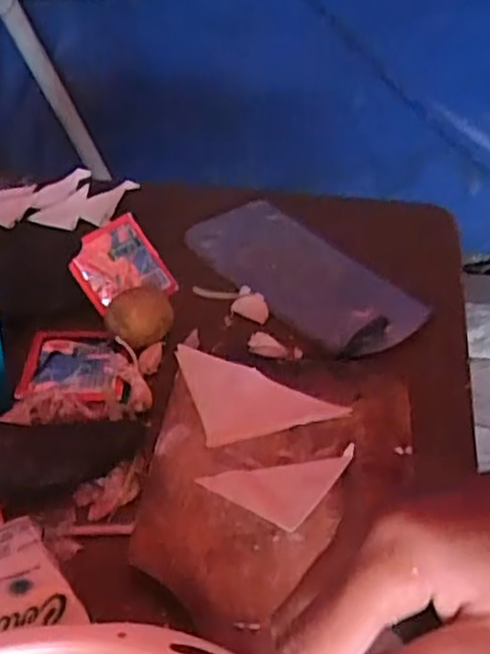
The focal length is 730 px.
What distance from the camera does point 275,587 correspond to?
1.304 ft

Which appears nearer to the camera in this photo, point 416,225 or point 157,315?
point 157,315

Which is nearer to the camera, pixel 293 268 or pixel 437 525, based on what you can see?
pixel 437 525

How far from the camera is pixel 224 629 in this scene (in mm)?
378

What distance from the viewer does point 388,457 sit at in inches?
18.88

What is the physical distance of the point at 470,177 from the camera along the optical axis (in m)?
1.558

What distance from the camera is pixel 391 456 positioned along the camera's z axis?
0.480 meters

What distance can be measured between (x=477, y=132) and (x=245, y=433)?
1.148 meters

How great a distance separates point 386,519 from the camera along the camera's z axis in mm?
214

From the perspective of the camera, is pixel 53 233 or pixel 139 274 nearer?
pixel 139 274

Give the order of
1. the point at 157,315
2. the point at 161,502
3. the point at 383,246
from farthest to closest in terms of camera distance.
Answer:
the point at 383,246
the point at 157,315
the point at 161,502

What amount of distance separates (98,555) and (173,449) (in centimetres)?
8.5

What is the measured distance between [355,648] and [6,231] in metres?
0.612

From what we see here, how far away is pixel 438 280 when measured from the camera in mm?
632

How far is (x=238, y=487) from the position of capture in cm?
45.0

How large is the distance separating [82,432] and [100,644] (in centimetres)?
19.0

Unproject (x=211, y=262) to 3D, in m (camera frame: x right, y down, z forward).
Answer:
(-0.031, -0.059, 0.676)

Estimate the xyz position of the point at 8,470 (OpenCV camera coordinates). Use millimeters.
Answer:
(-143, 87, 431)

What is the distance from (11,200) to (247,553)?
47.4cm

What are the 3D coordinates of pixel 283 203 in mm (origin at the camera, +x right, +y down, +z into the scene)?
(38, -123, 752)

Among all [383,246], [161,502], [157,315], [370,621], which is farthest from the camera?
[383,246]

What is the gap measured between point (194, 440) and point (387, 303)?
21.7 cm

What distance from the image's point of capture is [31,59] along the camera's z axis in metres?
1.293
